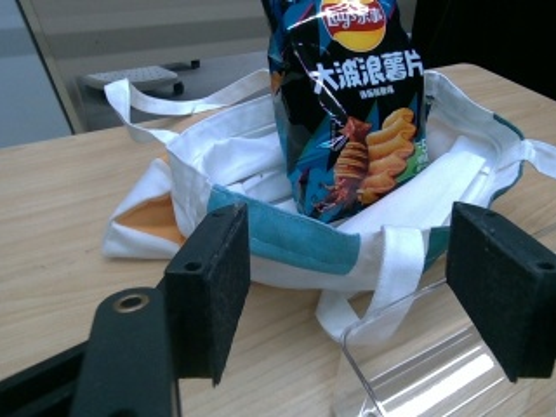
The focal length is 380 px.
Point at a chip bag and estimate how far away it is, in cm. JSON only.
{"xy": [346, 66], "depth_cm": 29.1}
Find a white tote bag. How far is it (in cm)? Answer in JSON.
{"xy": [372, 252], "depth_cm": 21.4}
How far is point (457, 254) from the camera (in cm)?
9.7
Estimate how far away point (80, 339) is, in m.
0.257
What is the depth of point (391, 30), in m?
0.313
